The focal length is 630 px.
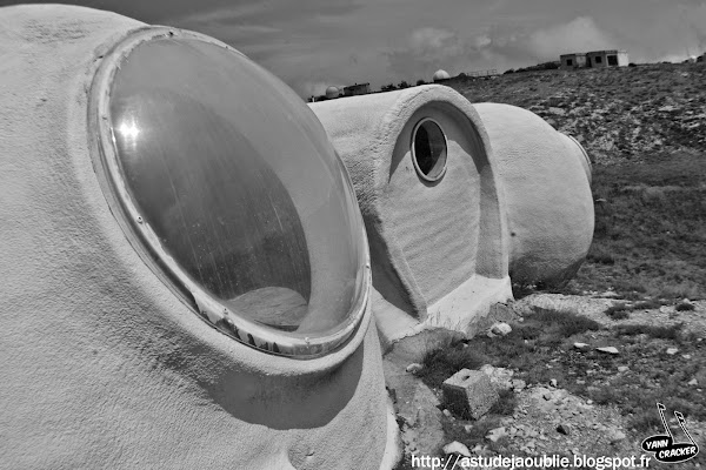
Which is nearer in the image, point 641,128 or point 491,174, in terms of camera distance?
point 491,174

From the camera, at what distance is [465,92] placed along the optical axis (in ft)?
102

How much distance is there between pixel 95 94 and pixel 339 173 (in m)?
1.80

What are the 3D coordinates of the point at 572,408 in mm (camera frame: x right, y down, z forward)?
(1751, 1385, 4992)

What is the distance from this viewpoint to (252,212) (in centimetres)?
324

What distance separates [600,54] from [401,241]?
38289mm

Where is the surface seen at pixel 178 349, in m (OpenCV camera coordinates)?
(-0.75, 0.49, 2.69)

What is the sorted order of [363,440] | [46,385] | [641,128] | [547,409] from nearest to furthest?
1. [46,385]
2. [363,440]
3. [547,409]
4. [641,128]

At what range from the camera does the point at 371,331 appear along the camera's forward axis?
4.17 metres

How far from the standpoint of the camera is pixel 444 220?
23.4ft

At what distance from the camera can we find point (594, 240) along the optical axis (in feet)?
39.4

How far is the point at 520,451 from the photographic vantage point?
4.51m

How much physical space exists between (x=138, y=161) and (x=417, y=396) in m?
3.31

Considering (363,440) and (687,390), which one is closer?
(363,440)

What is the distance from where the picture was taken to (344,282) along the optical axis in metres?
3.86

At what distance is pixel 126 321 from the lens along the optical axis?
2617 mm

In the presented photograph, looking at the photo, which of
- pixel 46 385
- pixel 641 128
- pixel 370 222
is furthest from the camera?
pixel 641 128

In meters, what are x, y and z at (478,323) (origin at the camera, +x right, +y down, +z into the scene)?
(1.41, 1.00, 7.05)

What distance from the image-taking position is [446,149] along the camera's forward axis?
7.12m

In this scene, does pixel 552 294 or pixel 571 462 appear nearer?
pixel 571 462

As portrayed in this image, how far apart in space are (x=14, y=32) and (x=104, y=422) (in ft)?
6.43

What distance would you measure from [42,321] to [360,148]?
396 cm

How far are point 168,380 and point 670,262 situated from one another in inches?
383
